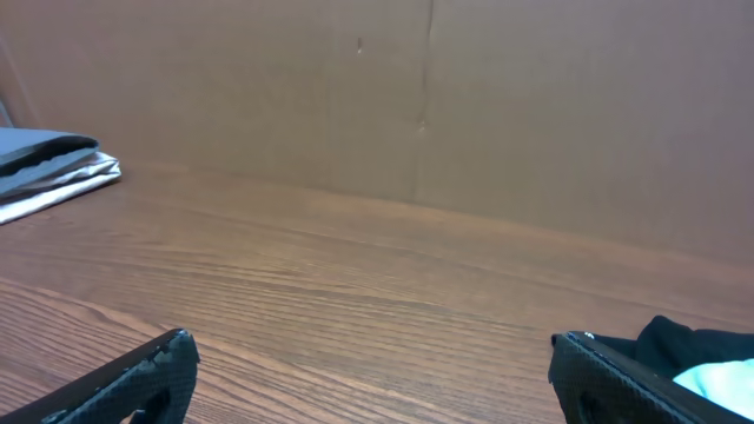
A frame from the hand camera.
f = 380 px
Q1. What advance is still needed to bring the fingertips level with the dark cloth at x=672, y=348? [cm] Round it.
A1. 19 centimetres

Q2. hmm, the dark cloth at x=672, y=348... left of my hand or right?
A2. right

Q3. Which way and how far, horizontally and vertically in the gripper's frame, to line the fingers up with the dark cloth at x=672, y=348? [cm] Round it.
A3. right: 26 centimetres, down: 18 centimetres

